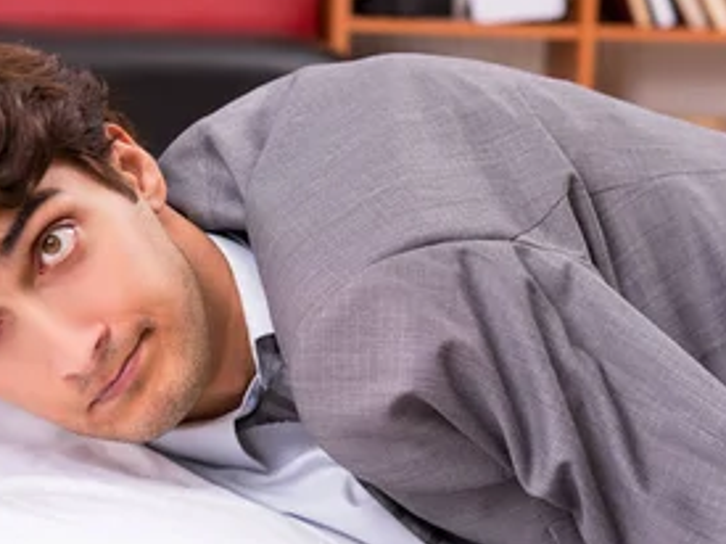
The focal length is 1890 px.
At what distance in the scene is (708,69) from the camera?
15.1 feet

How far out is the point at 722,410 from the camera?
1.13 metres

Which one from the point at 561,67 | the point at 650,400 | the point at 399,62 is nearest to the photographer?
the point at 650,400

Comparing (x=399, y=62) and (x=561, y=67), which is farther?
(x=561, y=67)

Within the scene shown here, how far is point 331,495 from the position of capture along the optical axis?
1306 millimetres

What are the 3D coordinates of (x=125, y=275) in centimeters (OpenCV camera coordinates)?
(-15, 0, 120)

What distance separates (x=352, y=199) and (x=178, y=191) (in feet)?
0.85

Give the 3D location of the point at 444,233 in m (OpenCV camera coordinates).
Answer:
(0.05, -0.02, 1.15)

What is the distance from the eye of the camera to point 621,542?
1182mm

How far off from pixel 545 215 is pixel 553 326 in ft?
0.38

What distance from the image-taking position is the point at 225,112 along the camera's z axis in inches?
56.4

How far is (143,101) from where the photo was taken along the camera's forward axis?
11.6 ft

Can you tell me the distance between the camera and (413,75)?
1.32 metres

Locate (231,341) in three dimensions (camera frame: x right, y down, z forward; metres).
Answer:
(-0.09, 0.05, 1.33)

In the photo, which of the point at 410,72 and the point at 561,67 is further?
the point at 561,67

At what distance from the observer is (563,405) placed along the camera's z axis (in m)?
1.13

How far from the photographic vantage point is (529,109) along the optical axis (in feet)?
4.39

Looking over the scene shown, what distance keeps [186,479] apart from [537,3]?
10.0 feet

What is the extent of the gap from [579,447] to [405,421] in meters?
0.10

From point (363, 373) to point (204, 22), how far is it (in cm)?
320

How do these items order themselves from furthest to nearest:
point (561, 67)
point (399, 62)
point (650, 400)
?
point (561, 67)
point (399, 62)
point (650, 400)

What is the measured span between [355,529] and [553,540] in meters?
0.15

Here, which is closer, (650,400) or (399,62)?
(650,400)
